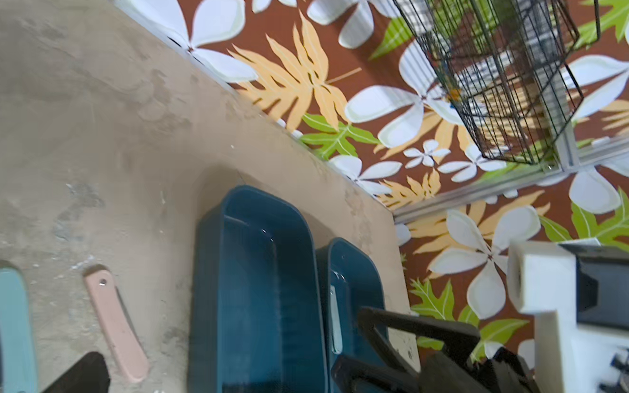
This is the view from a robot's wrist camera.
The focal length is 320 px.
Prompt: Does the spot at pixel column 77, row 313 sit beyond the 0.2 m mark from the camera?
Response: yes

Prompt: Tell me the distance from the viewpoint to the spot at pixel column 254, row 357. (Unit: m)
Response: roughly 0.387 m

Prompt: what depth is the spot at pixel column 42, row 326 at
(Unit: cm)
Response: roughly 22.3 cm

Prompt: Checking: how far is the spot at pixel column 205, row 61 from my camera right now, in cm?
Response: roughly 50.3 cm

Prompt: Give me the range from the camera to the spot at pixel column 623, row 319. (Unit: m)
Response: roughly 0.166 m

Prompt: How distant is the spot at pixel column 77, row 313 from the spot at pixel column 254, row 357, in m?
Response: roughly 0.211 m

